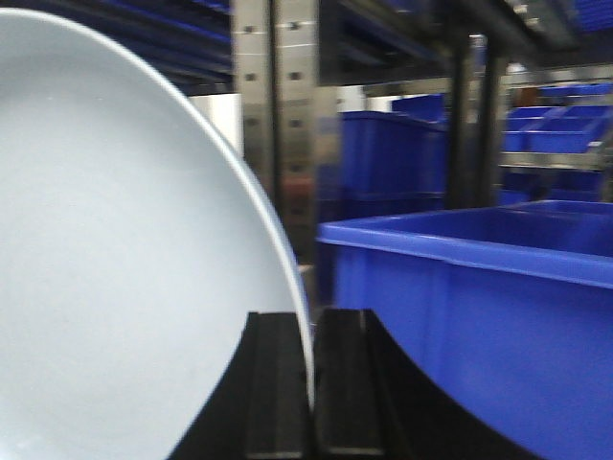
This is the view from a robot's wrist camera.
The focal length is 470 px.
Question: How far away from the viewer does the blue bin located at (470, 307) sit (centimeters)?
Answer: Approximately 35.3 cm.

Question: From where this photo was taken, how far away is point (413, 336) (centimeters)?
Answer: I'd say 38.9 cm.

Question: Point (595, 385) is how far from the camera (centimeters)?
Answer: Roughly 30.1 cm.

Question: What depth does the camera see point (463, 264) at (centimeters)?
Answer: Depth: 34.5 cm.

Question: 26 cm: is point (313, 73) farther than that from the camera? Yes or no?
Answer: yes

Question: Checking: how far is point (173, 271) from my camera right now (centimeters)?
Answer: The depth is 14.4 cm.

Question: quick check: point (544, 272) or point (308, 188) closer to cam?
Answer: I'd say point (544, 272).

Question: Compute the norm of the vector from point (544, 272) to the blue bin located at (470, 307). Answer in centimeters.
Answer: Looks like 6.2 cm.

